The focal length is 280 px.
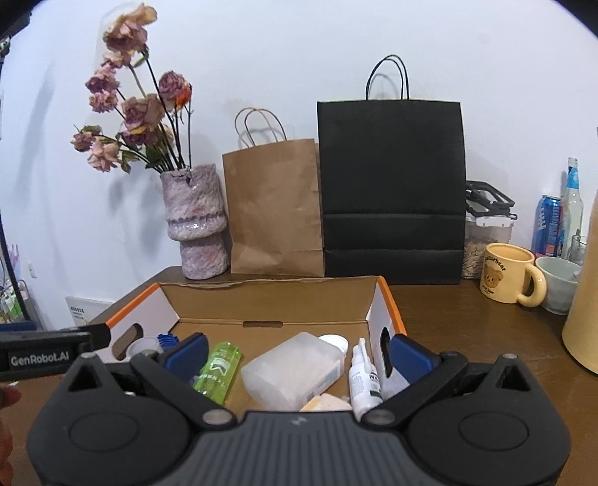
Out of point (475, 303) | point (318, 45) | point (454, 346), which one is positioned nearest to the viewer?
point (454, 346)

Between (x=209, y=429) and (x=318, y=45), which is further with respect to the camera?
(x=318, y=45)

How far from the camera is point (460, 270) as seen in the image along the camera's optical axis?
17.82 inches

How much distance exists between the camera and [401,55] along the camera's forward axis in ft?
1.394

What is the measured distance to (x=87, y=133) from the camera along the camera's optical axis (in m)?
0.460

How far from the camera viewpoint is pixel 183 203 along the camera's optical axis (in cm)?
51.4

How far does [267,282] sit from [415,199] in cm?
28.3

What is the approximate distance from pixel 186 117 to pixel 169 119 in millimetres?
175

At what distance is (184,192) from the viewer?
0.508 metres

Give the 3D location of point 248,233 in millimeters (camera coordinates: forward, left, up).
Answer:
(583, 110, 79)

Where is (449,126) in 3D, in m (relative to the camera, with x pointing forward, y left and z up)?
(0.372, -0.249, 0.242)

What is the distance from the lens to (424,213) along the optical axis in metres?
0.439

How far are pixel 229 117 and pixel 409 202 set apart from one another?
1.423 feet

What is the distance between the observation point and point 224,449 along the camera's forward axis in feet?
0.146

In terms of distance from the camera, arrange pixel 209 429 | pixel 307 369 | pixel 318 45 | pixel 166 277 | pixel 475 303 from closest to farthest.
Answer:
pixel 209 429 → pixel 307 369 → pixel 475 303 → pixel 318 45 → pixel 166 277

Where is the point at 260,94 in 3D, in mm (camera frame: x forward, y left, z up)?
(518, 87, 387)

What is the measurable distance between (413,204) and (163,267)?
26.72 inches

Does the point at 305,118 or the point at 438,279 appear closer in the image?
the point at 438,279

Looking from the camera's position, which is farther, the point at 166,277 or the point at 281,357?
the point at 166,277

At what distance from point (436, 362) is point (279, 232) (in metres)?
0.482

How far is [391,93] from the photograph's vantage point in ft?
1.536

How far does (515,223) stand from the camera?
500 mm

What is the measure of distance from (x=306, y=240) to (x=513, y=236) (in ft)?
1.626
